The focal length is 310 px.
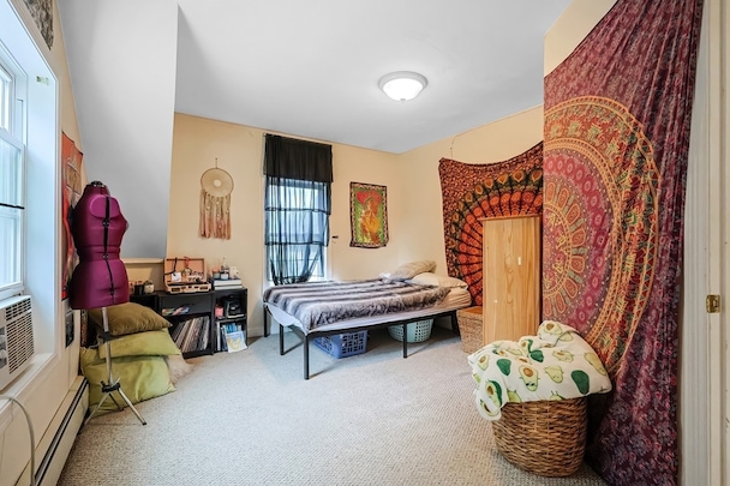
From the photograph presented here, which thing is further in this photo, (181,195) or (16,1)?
(181,195)

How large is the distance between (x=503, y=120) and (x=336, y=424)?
352 centimetres

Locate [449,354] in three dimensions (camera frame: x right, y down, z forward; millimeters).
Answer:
(884, 1170, 3271)

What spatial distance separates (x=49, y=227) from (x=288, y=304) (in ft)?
5.95

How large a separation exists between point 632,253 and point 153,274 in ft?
13.2

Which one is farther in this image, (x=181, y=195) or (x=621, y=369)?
(x=181, y=195)

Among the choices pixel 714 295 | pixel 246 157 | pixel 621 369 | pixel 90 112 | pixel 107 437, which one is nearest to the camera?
pixel 714 295

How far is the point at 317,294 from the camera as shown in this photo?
330 centimetres

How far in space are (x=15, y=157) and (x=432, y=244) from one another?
4031 millimetres

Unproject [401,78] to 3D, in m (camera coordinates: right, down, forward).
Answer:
(0.30, -1.38, 2.61)

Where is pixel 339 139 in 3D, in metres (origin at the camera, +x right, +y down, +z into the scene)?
(-0.37, -1.45, 4.37)

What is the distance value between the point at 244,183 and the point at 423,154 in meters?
2.58

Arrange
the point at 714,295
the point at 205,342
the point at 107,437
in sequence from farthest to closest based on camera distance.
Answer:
the point at 205,342, the point at 107,437, the point at 714,295

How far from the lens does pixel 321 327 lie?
2.70 m

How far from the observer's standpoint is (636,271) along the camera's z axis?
1.37m

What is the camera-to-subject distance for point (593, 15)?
1.69m

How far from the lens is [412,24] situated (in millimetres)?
2050

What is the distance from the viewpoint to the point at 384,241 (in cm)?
494

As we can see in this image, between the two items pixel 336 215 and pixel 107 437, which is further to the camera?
pixel 336 215

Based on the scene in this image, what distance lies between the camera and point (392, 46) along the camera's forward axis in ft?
7.42

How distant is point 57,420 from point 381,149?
4471mm

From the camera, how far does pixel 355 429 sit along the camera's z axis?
196cm

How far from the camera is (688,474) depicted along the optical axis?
3.94ft
